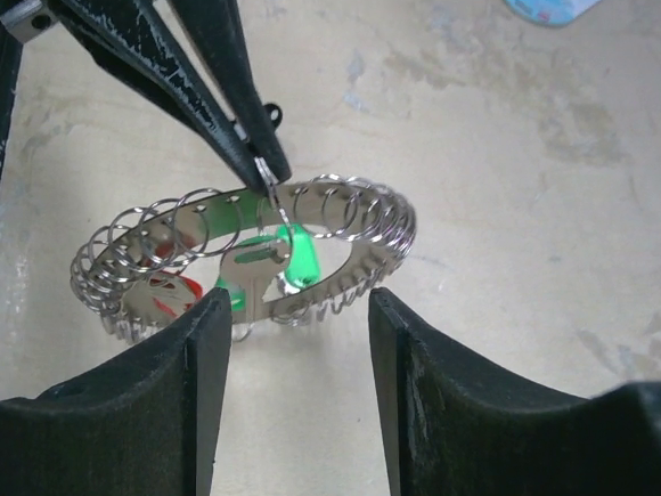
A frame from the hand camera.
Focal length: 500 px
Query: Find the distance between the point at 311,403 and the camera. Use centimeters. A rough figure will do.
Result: In camera coordinates, the point at 311,403 has a depth of 27 cm.
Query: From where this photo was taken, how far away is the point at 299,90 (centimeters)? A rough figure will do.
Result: The z-distance from the camera to the point at 299,90 is 39 cm.
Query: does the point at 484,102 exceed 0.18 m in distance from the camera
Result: Yes.
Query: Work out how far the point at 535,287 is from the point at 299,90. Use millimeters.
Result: The segment joining the point at 535,287 and the point at 299,90 has a length of 227 mm.
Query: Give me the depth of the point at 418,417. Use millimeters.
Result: The point at 418,417 is at a depth of 86 mm.
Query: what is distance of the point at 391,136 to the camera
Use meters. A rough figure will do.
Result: In this image, the depth of the point at 391,136 is roughly 0.38 m.
